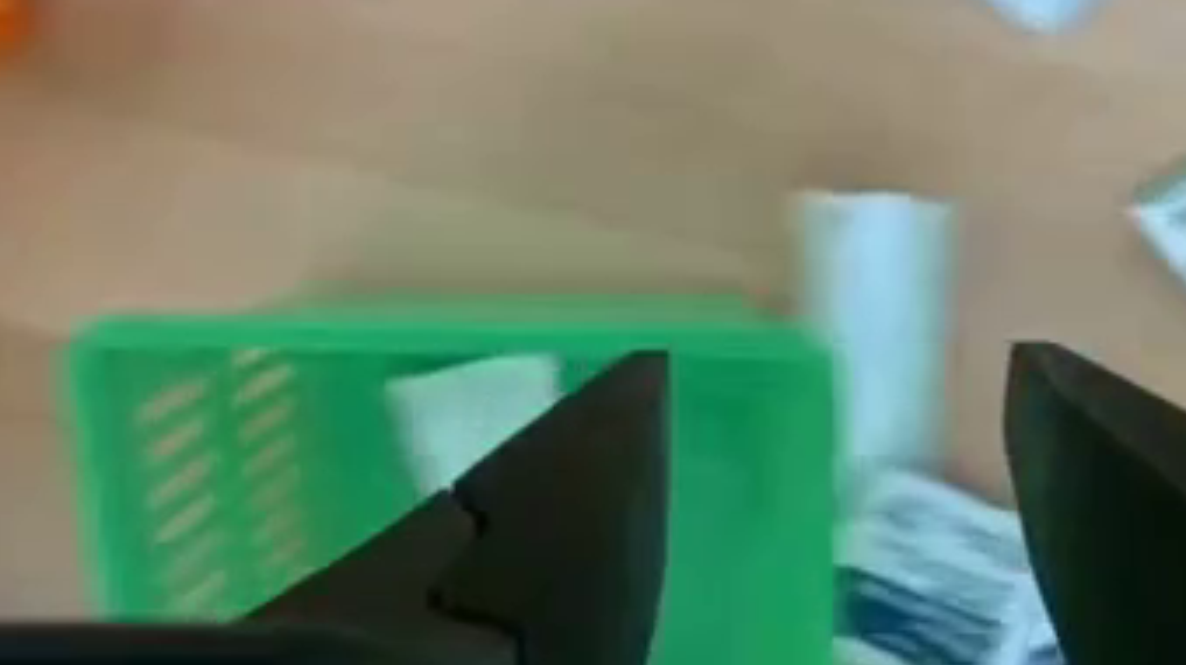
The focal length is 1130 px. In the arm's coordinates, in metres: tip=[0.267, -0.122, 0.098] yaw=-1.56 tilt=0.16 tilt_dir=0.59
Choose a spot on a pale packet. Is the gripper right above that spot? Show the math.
Pale packet: at (470, 411)
Spot straight below the gripper: (833, 168)
Offset right in the image ≈ -0.070 m
Offset up in the image ≈ -0.048 m
Image right, in the arm's axes = (cos(yaw), sin(yaw)) = (cos(-1.56), sin(-1.56)) = (0.011, -1.000)
Image up, in the arm's axes = (-sin(yaw), cos(yaw)) = (1.000, 0.011)
Move = offset right · image right + offset up · image up = -0.070 · (0.011, -1.000) + (-0.048) · (1.000, 0.011) = (-0.049, 0.069) m
Goal = tip + move = (0.267, -0.122) + (-0.049, 0.069) = (0.218, -0.053) m
Distance to move = √((-0.049)² + 0.069²) = 0.085 m
Lined up (within 0.02 m)? 0.085 ≥ 0.02, so no
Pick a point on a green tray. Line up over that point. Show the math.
Green tray: at (306, 477)
Spot straight below the gripper: (833, 168)
Offset right in the image ≈ -0.105 m
Offset up in the image ≈ -0.065 m
Image right, in the arm's axes = (cos(yaw), sin(yaw)) = (cos(-1.56), sin(-1.56)) = (0.011, -1.000)
Image up, in the arm's axes = (-sin(yaw), cos(yaw)) = (1.000, 0.011)
Move = offset right · image right + offset up · image up = -0.105 · (0.011, -1.000) + (-0.065) · (1.000, 0.011) = (-0.066, 0.104) m
Goal = tip + move = (0.267, -0.122) + (-0.066, 0.104) = (0.201, -0.018) m
Distance to move = √((-0.066)² + 0.104²) = 0.123 m
Lined up before moving (within 0.02 m)? 0.123 ≥ 0.02, so no
